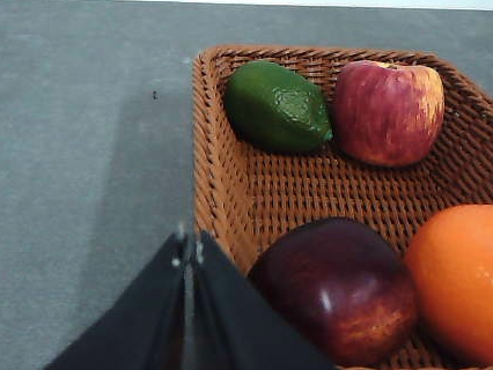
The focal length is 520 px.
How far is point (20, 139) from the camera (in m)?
0.399
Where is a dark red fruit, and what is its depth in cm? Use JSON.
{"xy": [335, 287], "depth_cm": 19.9}
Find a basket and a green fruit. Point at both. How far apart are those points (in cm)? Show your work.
Basket: at (295, 193), depth ~ 34.0 cm
Green fruit: at (276, 105), depth ~ 35.3 cm
Gap in the image plane ~ 5.8 cm
Depth gap = 35.3 - 34.0 = 1.3 cm
Distance = sqrt(gap in the image plane**2 + depth gap**2) = sqrt(5.8**2 + 1.3**2) = 5.9 cm
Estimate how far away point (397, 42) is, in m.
0.612
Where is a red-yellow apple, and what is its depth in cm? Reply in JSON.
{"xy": [387, 110], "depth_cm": 33.1}
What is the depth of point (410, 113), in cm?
33.0
